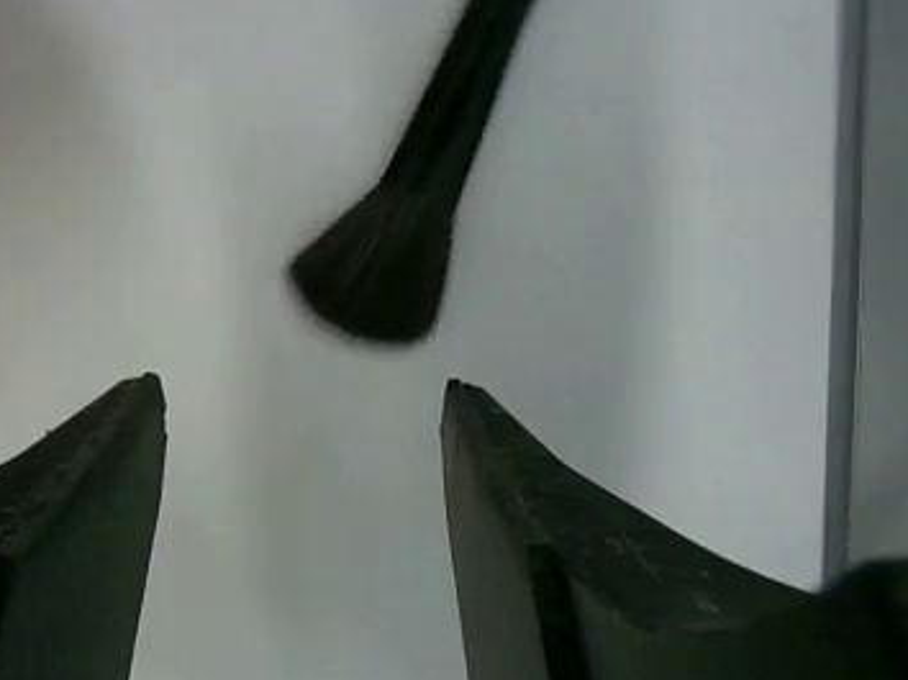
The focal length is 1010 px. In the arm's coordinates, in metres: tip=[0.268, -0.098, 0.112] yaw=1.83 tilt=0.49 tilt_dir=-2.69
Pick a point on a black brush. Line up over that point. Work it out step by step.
Black brush: pixel (370, 278)
Going straight down, the gripper lands at: (359, 199)
Gap right in the image ≈ 0.002 m
Gap up in the image ≈ -0.019 m
Image right, in the arm's axes = (cos(yaw), sin(yaw)) = (cos(1.83), sin(1.83)) = (-0.256, 0.967)
Image up, in the arm's axes = (-sin(yaw), cos(yaw)) = (-0.967, -0.256)
Move = gap right × image right + gap up × image up = 0.002 × (-0.256, 0.967) + (-0.019) × (-0.967, -0.256) = (0.018, 0.007) m
New position = tip + move = (0.268, -0.098) + (0.018, 0.007) = (0.286, -0.091) m
Distance to move = √(0.018² + 0.007²) = 0.019 m
Lined up before moving (within 0.02 m)? 0.019 < 0.02, so yes
